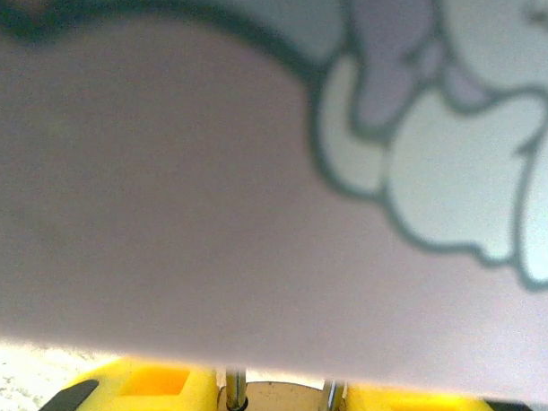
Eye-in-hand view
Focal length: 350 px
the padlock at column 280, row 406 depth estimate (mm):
82
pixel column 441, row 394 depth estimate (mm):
58
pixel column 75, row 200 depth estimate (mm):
46
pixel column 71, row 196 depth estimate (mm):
46
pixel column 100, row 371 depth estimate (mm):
65
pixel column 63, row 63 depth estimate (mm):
42
